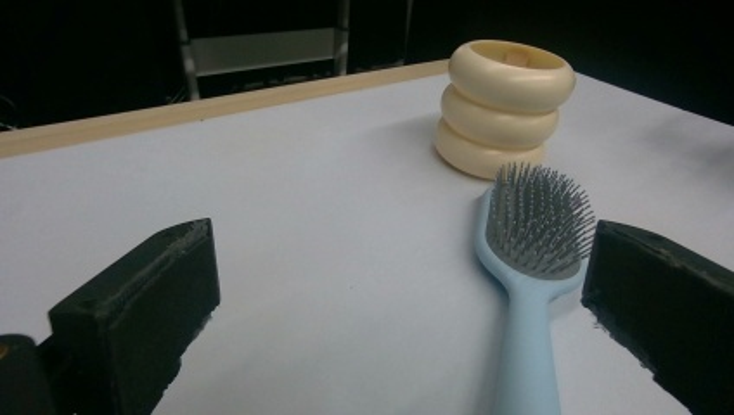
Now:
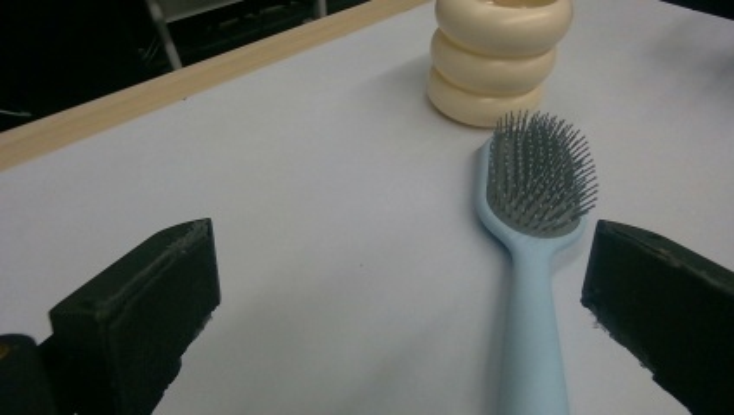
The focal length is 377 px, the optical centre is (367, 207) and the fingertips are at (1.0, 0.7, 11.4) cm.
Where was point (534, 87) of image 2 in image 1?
[536, 145]
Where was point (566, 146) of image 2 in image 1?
[567, 195]
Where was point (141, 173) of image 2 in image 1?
[144, 177]
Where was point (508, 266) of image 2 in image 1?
[505, 306]
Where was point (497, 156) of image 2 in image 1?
[499, 196]
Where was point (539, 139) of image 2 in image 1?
[540, 185]
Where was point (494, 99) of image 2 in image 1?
[498, 152]
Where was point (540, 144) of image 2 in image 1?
[542, 190]
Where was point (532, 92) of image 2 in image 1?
[534, 150]
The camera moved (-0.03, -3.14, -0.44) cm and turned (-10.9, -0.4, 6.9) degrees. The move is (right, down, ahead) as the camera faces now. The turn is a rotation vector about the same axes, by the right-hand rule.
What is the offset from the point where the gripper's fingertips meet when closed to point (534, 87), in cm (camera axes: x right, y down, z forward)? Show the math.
Same point in image 1: (536, 145)
Lens distortion: small
Corrected for the turn = (536, 145) rotated by (10.9, 0.4, -6.9) degrees = (535, 46)
Shift in y = 46 - 87 = -41 px
Pixels from centre = 46 - 207 = -161 px
Depth = (focal length * move down - pixels from centre * move ahead) / shift = (377 * (-3.14) - (-161) * (-0.44)) / (-41) = (-1183.78 - 70.84) / (-41) = -1254.62 / (-41) = 30.6 cm
Right of the camera = (x - centre x) * depth / focal length = (534 - 367) * 30.6 / 377 = 13.6 cm
Down from the camera = (y - centre y) * depth / focal length = (87 - 207) * 30.6 / 377 = -9.7 cm
From the fingertips = (right, down, depth) - fingertips = (13.6, -9.7, 30.6) - (1.0, 0.7, 11.4) = (12.6, -10.4, 19.2) cm
Between the fingers? no
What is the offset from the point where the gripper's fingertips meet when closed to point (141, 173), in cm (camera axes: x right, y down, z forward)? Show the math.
Same point in image 1: (144, 177)
Lens distortion: small
Corrected for the turn = (144, 177) rotated by (10.9, 0.4, -6.9) degrees = (135, 131)
Shift in y = 131 - 173 = -42 px
Pixels from centre = 131 - 207 = -76 px
Depth = (focal length * move down - pixels from centre * move ahead) / shift = (377 * (-3.14) - (-76) * (-0.44)) / (-42) = (-1183.78 - 33.44) / (-42) = -1217.22 / (-42) = 29.0 cm
Right of the camera = (x - centre x) * depth / focal length = (141 - 367) * 29.0 / 377 = -17.4 cm
Down from the camera = (y - centre y) * depth / focal length = (173 - 207) * 29.0 / 377 = -2.6 cm
From the fingertips = (right, down, depth) - fingertips = (-17.4, -2.6, 29.0) - (1.0, 0.7, 11.4) = (-18.4, -3.3, 17.6) cm
Between the fingers? no
